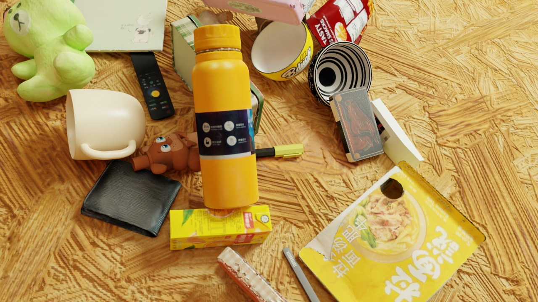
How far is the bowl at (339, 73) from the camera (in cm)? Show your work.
Endpoints: (308, 85), (369, 60)
Real span ≈ 12.2 cm
Apparent span = √((369 − 308)² + (85 − 60)²) = 66 px
Focal length ≈ 390 px
Depth = focal length × real span / apparent span = 390 × 12.2 / 66 = 72.1 cm
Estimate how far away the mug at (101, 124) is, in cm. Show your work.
Endpoints: (66, 124), (145, 124)
Real span ≈ 11.3 cm
Apparent span = 145 − 66 = 79 px
Depth = focal length × real span / apparent span = 390 × 11.3 / 79 = 55.8 cm
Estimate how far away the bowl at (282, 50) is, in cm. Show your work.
Endpoints: (251, 50), (313, 50)
Real span ≈ 11.6 cm
Apparent span = 313 − 251 = 62 px
Depth = focal length × real span / apparent span = 390 × 11.6 / 62 = 73.0 cm
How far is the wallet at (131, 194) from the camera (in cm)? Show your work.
Endpoints: (94, 185), (168, 212)
Real span ≈ 11.2 cm
Apparent span = √((168 − 94)² + (212 − 185)²) = 79 px
Depth = focal length × real span / apparent span = 390 × 11.2 / 79 = 55.3 cm
